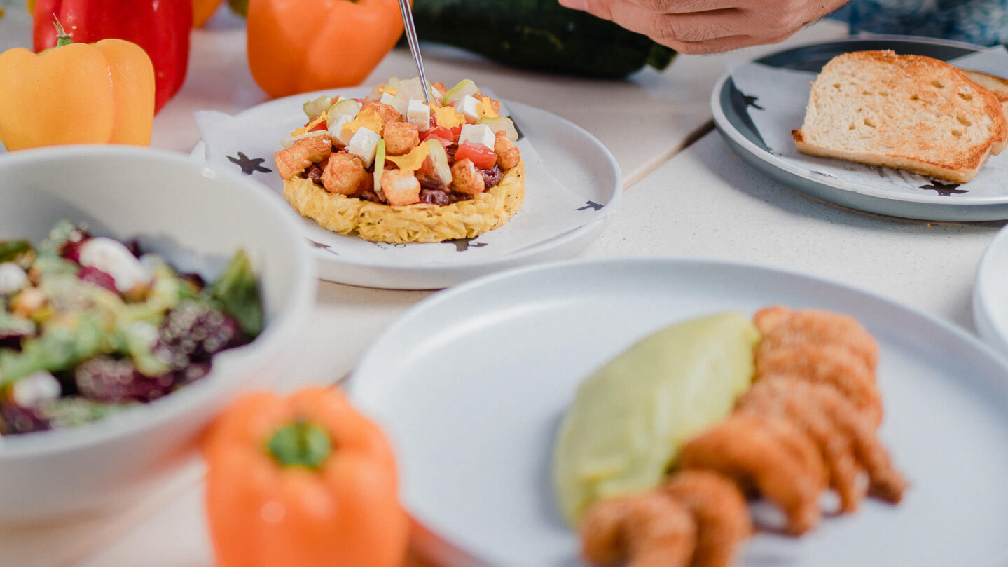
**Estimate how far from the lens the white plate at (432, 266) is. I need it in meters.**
Approximately 0.815 m.

